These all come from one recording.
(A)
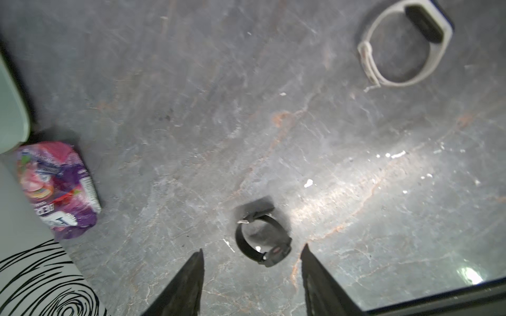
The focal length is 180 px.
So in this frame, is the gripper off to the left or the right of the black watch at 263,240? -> Left.
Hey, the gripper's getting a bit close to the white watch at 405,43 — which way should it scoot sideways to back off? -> Left.
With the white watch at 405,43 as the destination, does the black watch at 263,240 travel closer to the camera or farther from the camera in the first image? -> Closer.
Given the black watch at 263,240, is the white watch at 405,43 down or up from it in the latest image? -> Up.
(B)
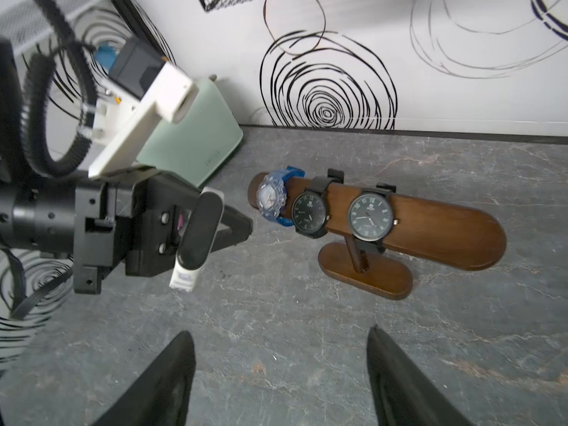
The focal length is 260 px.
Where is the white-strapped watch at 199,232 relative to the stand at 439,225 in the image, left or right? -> Left.
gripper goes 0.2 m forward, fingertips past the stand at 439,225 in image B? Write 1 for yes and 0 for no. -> 1
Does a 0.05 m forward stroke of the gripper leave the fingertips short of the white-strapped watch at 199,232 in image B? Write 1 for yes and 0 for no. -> 1
